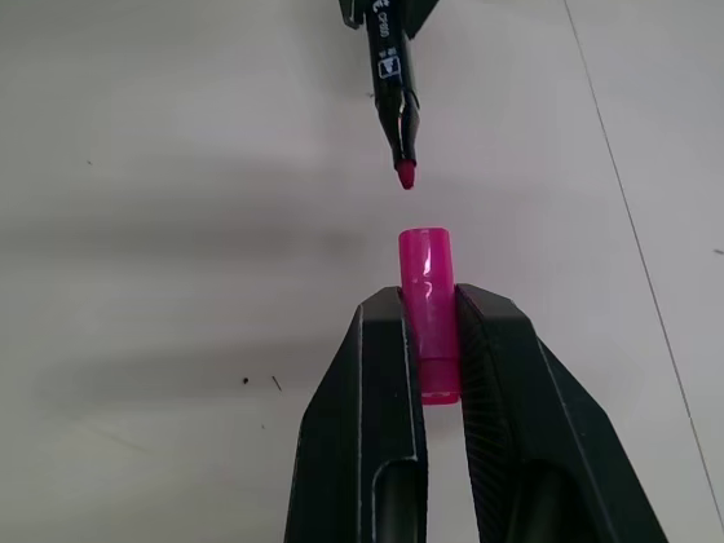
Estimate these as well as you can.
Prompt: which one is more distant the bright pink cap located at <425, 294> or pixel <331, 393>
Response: The bright pink cap located at <425, 294> sits farther back.

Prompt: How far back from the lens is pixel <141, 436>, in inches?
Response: The camera is 5.2 in from pixel <141, 436>.

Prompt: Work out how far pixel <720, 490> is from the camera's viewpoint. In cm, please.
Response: The depth is 23.3 cm.

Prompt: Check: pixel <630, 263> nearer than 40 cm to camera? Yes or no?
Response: Yes.

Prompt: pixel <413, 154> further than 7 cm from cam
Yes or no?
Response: Yes.

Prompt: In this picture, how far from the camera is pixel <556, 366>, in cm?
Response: The camera is 6.9 cm from pixel <556, 366>.

